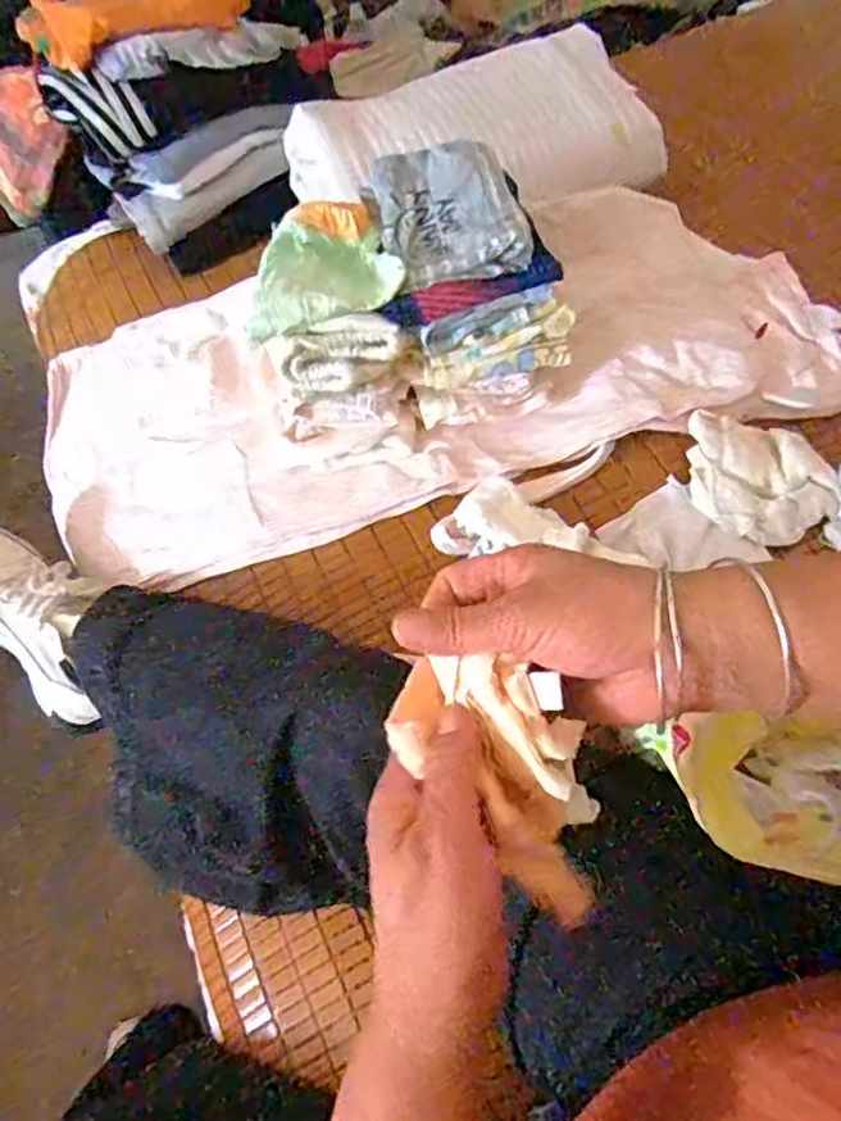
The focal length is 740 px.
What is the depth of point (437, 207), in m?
0.65
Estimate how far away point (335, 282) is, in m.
0.64
